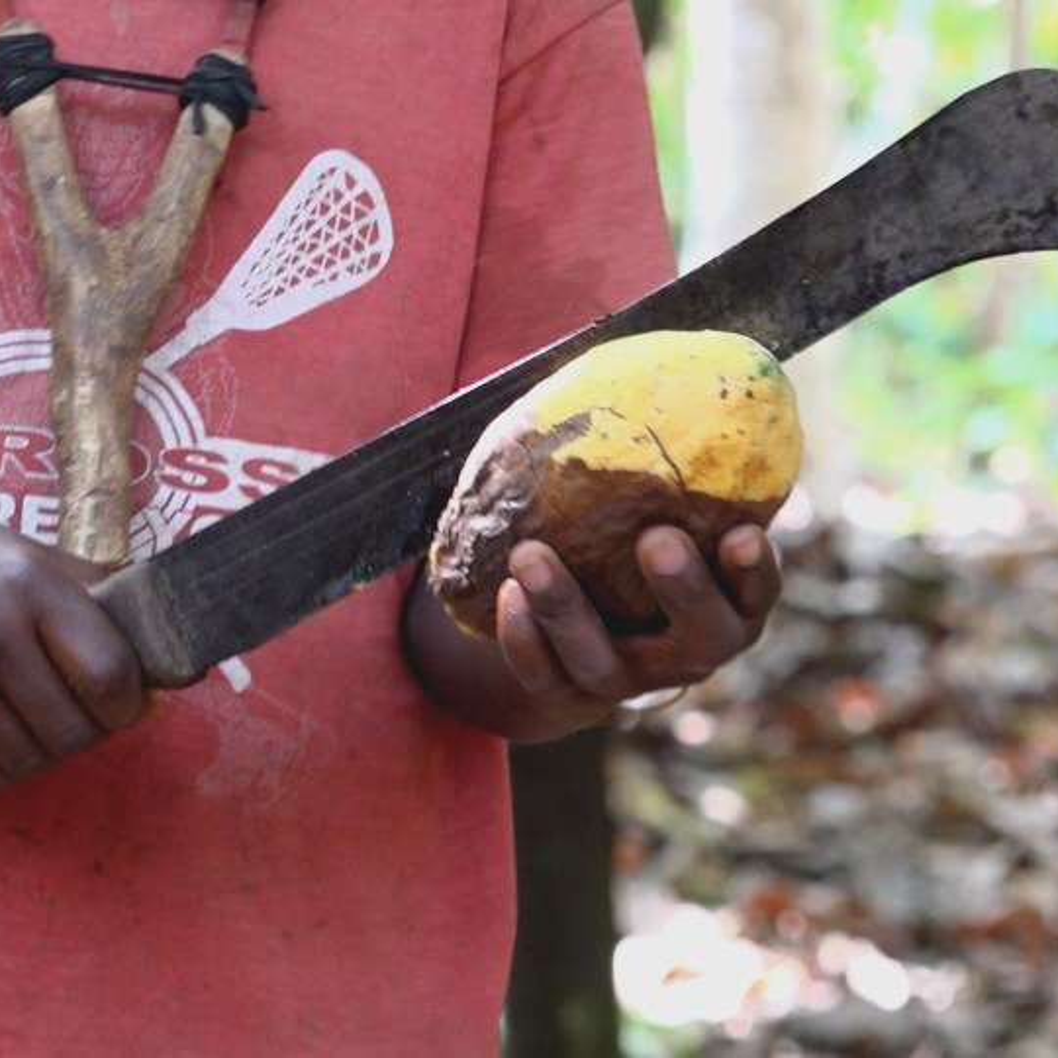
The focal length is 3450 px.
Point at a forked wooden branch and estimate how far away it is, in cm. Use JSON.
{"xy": [104, 302], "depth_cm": 146.3}
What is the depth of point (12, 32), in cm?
148.7
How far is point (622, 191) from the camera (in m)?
1.586
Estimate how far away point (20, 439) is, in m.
1.489
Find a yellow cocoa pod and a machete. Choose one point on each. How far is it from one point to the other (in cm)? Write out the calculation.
Yellow cocoa pod: pixel (622, 469), depth: about 133.4 cm
Machete: pixel (759, 287), depth: about 141.0 cm
Difference across the image: about 9.9 cm
Depth difference = 141.0 - 133.4 = 7.6 cm
Distance = sqrt(difference across the image^2 + depth difference^2) = sqrt(9.9^2 + 7.6^2) = 12.5 cm
